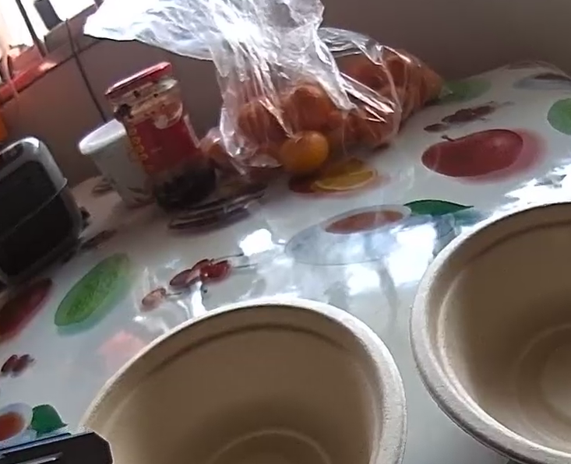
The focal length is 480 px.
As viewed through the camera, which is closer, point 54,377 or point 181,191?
point 54,377

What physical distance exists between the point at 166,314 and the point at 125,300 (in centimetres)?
5.8

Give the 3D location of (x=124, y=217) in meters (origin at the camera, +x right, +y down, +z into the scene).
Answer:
(-0.173, -0.022, 0.499)

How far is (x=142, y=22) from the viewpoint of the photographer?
0.46 metres

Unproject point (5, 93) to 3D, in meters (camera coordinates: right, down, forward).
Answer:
(-0.496, -0.276, 0.729)

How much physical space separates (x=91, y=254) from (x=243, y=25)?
0.868 feet

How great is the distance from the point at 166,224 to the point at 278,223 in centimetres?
13.0

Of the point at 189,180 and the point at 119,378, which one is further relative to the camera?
the point at 189,180

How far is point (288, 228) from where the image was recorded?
1.130 ft

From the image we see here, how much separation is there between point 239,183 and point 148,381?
0.28m

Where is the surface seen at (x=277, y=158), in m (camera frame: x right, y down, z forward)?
(-0.008, -0.064, 0.414)

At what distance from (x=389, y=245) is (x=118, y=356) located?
0.601 ft

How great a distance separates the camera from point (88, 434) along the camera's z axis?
149mm

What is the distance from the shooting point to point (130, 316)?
0.32 meters

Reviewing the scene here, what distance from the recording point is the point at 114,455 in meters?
0.17

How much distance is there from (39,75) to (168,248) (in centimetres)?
54.2

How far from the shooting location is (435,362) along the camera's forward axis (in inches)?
5.38

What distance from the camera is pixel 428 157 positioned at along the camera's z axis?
1.228 feet

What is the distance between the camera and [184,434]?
0.19 metres

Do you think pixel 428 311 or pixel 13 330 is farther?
pixel 13 330

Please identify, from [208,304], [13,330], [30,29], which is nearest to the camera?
[208,304]

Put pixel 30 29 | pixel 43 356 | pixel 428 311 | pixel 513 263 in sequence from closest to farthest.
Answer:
pixel 428 311 → pixel 513 263 → pixel 43 356 → pixel 30 29

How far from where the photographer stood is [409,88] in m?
0.44
